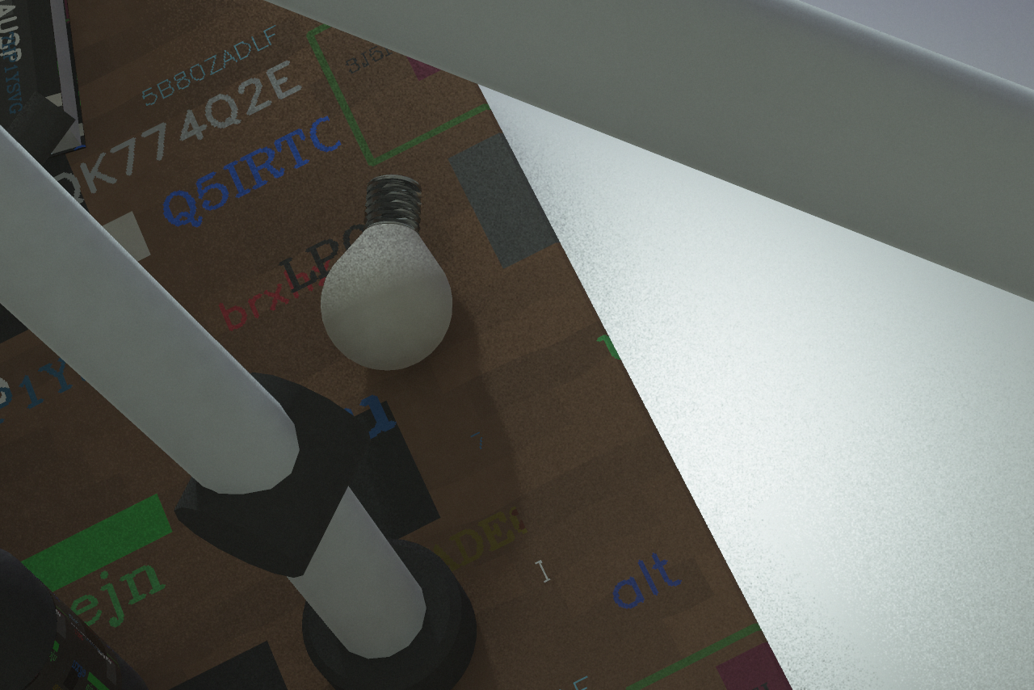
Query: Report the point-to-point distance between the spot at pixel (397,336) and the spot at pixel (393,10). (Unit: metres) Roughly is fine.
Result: 0.6 m
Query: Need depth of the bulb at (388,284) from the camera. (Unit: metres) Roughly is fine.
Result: 1.2 m
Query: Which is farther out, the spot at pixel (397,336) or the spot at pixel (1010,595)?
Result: the spot at pixel (1010,595)
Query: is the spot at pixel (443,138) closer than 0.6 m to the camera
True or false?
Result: false
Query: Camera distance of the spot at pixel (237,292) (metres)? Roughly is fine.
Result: 1.3 m
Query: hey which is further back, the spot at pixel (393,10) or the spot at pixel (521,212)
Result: the spot at pixel (521,212)
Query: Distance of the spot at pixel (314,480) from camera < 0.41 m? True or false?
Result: false
